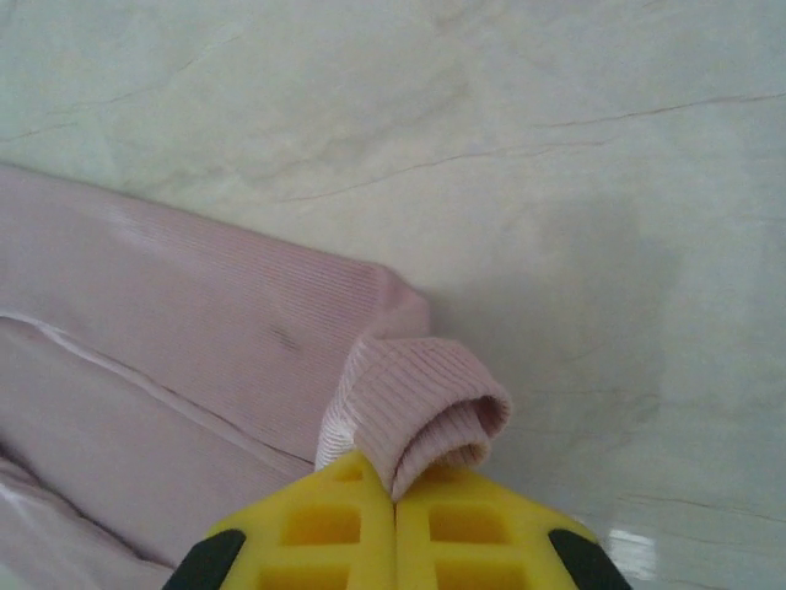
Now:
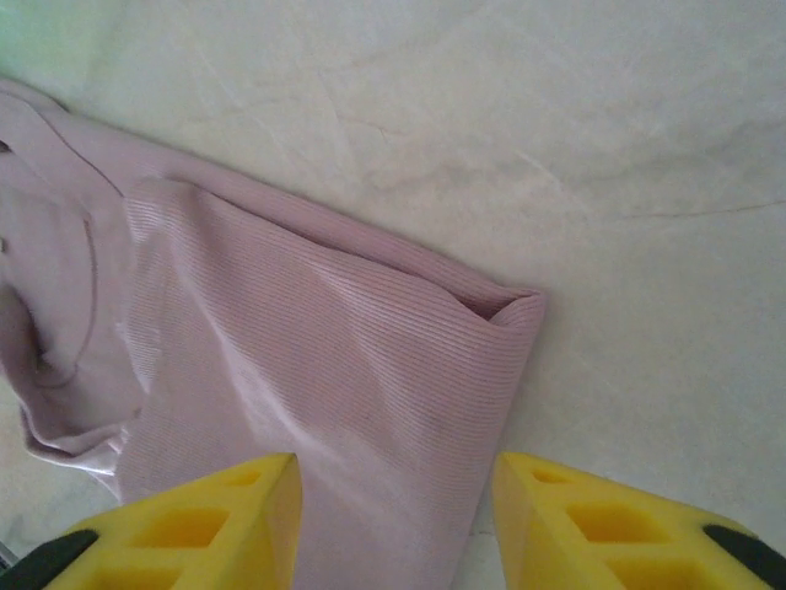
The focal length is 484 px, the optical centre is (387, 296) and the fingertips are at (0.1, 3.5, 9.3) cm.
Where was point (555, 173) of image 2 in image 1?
[240, 174]
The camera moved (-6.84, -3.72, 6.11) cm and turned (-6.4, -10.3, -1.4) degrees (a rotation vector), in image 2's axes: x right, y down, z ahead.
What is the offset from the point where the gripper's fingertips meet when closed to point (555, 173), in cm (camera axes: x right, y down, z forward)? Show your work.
Same point in image 1: (240, 174)
Lens distortion: small
Corrected for the turn = (240, 174) rotated by (6.4, 10.3, 1.4) degrees = (331, 118)
Parallax in x = 331 - 555 = -224 px
Pixels from centre = 331 - 387 = -56 px
Depth = (focal length * move right - pixels from centre * move ahead) / parallax = (484 * (-6.84) - (-56) * 6.11) / (-224) = (-3310.56 - (-342.16)) / (-224) = -2968.4 / (-224) = 13.3 cm
Right of the camera = (x - centre x) * depth / focal length = (555 - 387) * 13.3 / 484 = 4.6 cm
Down from the camera = (y - centre y) * depth / focal length = (173 - 296) * 13.3 / 484 = -3.4 cm
Offset = (right, down, depth) - fingertips = (4.6, -3.4, 13.3) - (0.1, 3.5, 9.3) = (4.5, -6.9, 4.0) cm
Would the fingertips close on that exact spot? no
